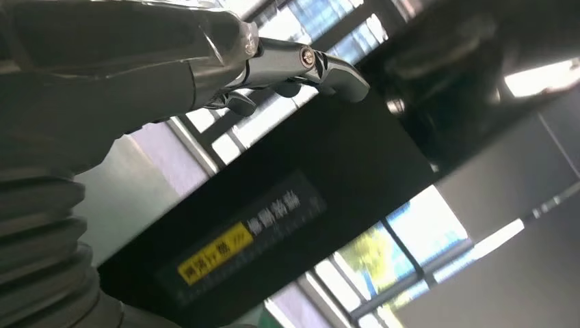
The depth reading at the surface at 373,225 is 28 centimetres.
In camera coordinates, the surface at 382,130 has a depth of 26 centimetres.
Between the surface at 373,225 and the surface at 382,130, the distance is 9 centimetres.
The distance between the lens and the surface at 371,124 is 26 centimetres.
